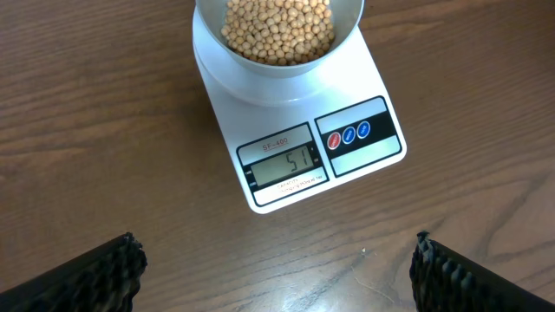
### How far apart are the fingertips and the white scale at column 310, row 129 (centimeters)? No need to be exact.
17 cm away.

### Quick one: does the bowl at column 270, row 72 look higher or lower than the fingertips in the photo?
In the photo, the bowl at column 270, row 72 appears higher than the fingertips.

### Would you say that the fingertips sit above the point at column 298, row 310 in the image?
Yes.

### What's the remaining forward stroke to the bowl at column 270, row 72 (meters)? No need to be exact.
0.14 m or so.

